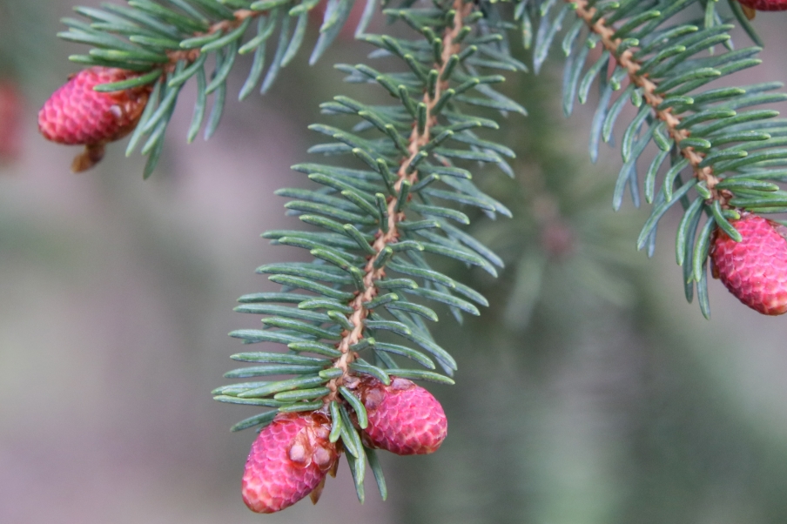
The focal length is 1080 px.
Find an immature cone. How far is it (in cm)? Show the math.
Pixel: (91, 112)
Opposite edges: (44, 137), (149, 87)
Size in the image = sqrt((149 - 44)**2 + (137 - 87)**2) = 116 px
Actual size ~ 2.0 cm
Distance from the camera = focal length * actual size / size in the image = 1080 * 2.0 / 116 = 18.6 cm
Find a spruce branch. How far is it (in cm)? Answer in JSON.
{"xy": [400, 191], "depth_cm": 17.9}
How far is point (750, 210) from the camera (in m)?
0.178
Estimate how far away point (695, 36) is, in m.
0.183
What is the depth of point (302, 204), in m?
0.174
